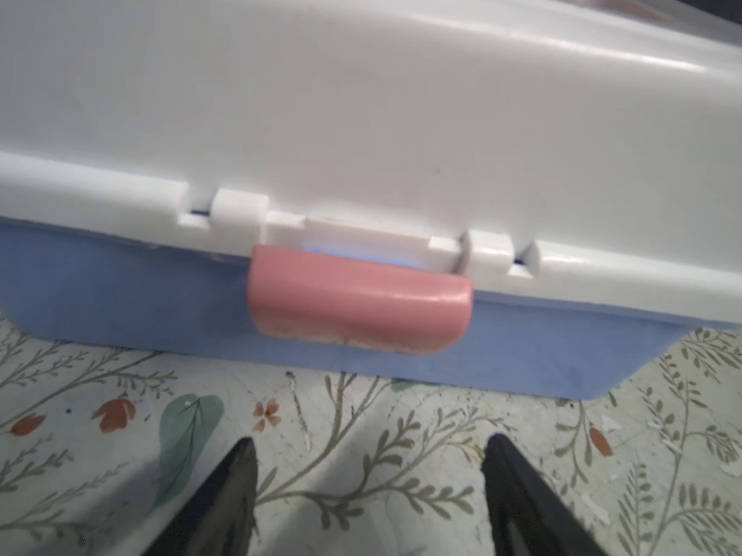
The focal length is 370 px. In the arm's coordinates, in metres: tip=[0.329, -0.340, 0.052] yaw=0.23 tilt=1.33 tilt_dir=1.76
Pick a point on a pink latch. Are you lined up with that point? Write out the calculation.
Pink latch: pixel (332, 299)
Where the gripper would land, going straight down: (349, 510)
Offset right in the image ≈ -0.014 m
Offset up in the image ≈ 0.017 m
Image right, in the arm's axes = (cos(yaw), sin(yaw)) = (cos(0.23), sin(0.23)) = (0.974, 0.228)
Image up, in the arm's axes = (-sin(yaw), cos(yaw)) = (-0.228, 0.974)
Move = offset right × image right + offset up × image up = -0.014 × (0.974, 0.228) + 0.017 × (-0.228, 0.974) = (-0.018, 0.013) m
Target = tip + move = (0.329, -0.340) + (-0.018, 0.013) = (0.311, -0.327) m
Distance to move = √((-0.018)² + 0.013²) = 0.022 m
Lined up (within 0.02 m)? 0.022 ≥ 0.02, so no
